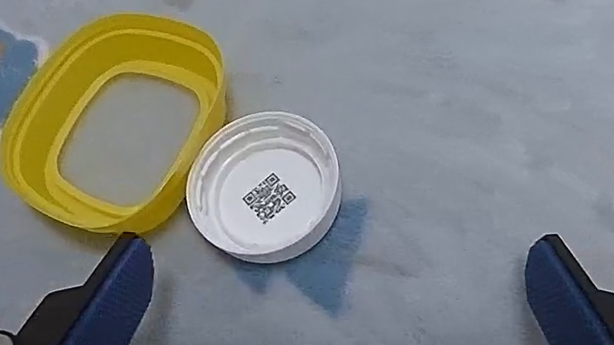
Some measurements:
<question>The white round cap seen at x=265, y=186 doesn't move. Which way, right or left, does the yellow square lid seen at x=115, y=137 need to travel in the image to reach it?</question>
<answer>right</answer>
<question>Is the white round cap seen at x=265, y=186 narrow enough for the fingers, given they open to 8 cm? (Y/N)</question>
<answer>Y</answer>
